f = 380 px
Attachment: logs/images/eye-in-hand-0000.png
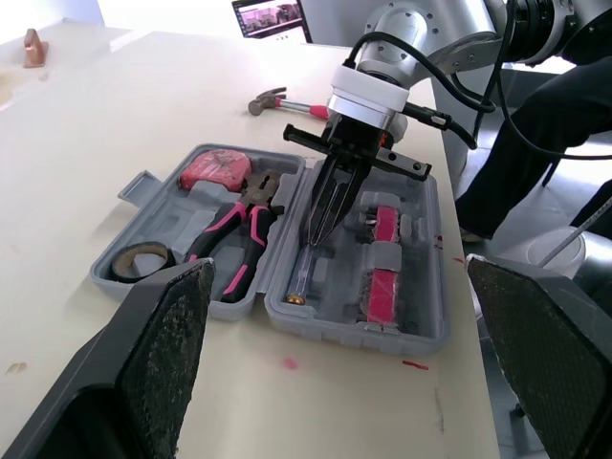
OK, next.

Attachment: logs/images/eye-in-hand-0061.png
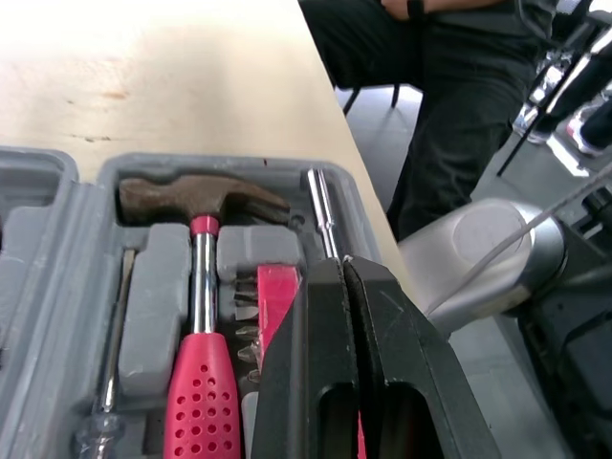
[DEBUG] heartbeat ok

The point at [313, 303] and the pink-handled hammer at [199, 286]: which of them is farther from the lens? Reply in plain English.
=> Of the point at [313, 303] and the pink-handled hammer at [199, 286], the more distant from the viewpoint is the pink-handled hammer at [199, 286].
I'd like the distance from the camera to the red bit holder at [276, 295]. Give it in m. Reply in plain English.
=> The range from the camera to the red bit holder at [276, 295] is 0.14 m.
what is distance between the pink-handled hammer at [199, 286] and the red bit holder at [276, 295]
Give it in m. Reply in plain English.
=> The pink-handled hammer at [199, 286] and the red bit holder at [276, 295] are 0.03 m apart.
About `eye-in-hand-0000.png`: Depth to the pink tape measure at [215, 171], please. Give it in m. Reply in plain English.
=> From the lens, the pink tape measure at [215, 171] is about 0.35 m away.
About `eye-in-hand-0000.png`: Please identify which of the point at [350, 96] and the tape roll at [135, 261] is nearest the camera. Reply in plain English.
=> Comparing how far the point at [350, 96] and the tape roll at [135, 261] are from the camera, the nearer is the point at [350, 96].
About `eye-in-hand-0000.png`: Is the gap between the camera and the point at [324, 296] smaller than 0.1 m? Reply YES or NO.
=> NO
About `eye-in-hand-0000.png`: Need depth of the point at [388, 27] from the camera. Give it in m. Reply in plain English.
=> The photo places the point at [388, 27] at a depth of 0.28 m.
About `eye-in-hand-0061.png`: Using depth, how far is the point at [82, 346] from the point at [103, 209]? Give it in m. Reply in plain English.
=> The 3D distance between the point at [82, 346] and the point at [103, 209] comes to 0.06 m.
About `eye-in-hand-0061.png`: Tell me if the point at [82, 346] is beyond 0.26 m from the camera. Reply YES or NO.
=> NO
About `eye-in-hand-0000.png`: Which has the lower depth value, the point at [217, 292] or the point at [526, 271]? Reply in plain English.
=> Comparing the point at [217, 292] with the point at [526, 271], the nearer to the camera is the point at [526, 271].
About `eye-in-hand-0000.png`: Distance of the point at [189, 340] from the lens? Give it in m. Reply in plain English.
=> The distance from the camera to the point at [189, 340] is 0.08 m.
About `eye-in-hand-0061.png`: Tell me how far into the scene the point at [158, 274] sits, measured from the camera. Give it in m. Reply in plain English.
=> From the lens, the point at [158, 274] is about 0.14 m away.
